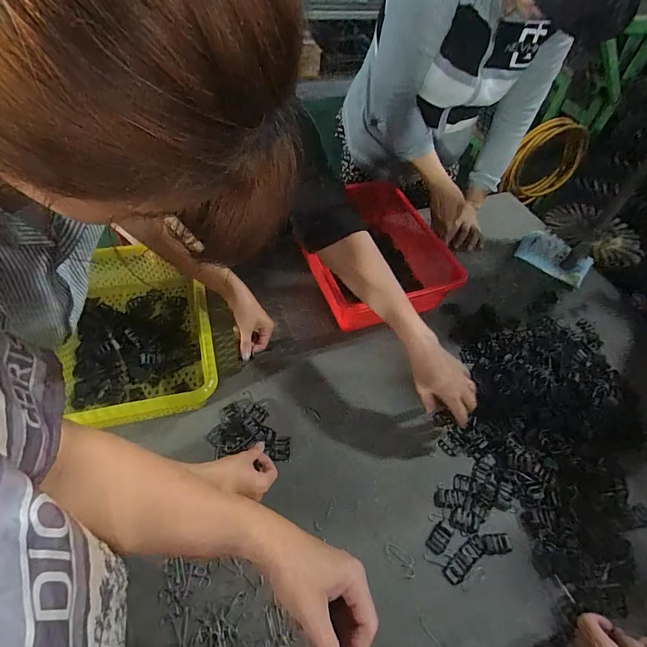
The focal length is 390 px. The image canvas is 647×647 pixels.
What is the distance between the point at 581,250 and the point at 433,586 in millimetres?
723

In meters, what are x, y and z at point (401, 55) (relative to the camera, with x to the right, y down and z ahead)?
(0.155, -0.535, 0.774)

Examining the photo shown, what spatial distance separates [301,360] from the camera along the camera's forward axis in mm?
732

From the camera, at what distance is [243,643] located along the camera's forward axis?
1.570ft

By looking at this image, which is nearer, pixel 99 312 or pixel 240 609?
pixel 240 609

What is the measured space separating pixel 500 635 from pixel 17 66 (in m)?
0.71

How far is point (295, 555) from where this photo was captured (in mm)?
327

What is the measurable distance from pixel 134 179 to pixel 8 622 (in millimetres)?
208

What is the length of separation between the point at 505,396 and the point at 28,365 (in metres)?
0.69

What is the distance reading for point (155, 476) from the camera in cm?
31.9

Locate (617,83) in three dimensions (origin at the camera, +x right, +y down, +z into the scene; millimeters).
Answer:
(1105, -904, 1463)

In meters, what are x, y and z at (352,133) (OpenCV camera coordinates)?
(0.074, -0.492, 1.008)

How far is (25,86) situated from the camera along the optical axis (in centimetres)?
14.9

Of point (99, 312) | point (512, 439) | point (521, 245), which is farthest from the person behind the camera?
point (521, 245)

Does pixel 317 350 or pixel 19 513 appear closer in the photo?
pixel 19 513

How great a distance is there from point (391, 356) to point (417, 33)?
0.60 meters

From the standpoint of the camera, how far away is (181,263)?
24.74 inches

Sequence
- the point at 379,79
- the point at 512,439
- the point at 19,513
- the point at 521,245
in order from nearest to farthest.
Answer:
the point at 19,513, the point at 512,439, the point at 379,79, the point at 521,245

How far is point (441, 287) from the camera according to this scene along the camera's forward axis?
72.4cm

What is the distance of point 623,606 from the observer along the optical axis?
54.3cm

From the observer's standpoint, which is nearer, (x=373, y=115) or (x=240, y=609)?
(x=240, y=609)

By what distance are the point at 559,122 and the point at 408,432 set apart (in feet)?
4.83

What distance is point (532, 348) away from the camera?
77.1cm
